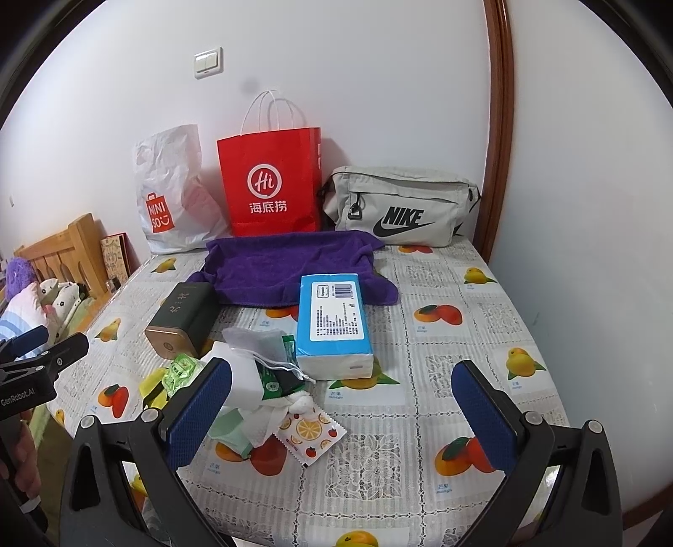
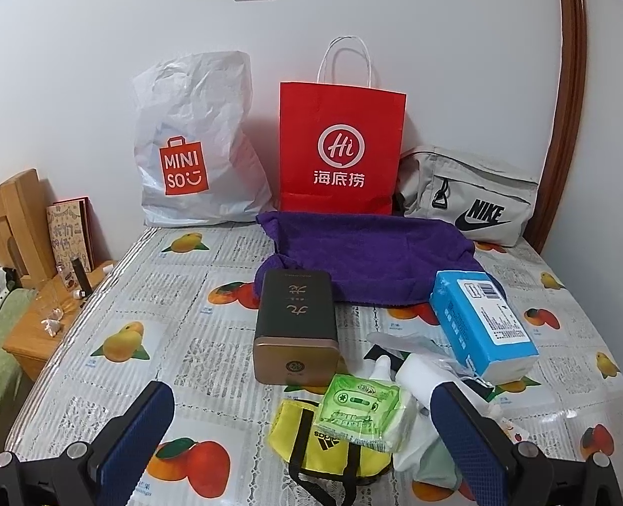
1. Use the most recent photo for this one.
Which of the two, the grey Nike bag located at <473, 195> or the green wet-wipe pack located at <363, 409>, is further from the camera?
The farther one is the grey Nike bag.
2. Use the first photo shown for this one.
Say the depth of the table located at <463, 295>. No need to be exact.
0.46 m from the camera.
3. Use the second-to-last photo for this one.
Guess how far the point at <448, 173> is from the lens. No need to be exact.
The point at <448, 173> sits about 0.57 m away.
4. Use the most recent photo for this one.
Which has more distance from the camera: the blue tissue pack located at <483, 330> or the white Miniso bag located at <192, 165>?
The white Miniso bag sits farther back.
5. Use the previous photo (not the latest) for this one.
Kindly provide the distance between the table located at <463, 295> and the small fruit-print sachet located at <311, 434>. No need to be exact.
I'd say 0.36 m.
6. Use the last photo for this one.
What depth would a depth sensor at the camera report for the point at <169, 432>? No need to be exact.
Estimated at 0.23 m.
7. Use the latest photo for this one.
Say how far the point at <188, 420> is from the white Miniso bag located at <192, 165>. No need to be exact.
Roughly 0.39 m in a straight line.
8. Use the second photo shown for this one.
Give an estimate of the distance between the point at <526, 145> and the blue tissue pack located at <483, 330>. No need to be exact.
Roughly 0.65 m in a straight line.
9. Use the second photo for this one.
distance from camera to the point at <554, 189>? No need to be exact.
Maybe 0.65 m.
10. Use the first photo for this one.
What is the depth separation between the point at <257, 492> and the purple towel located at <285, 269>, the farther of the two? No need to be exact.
0.32 m more distance.
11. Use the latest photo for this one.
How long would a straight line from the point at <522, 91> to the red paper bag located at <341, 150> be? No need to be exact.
About 0.54 m apart.
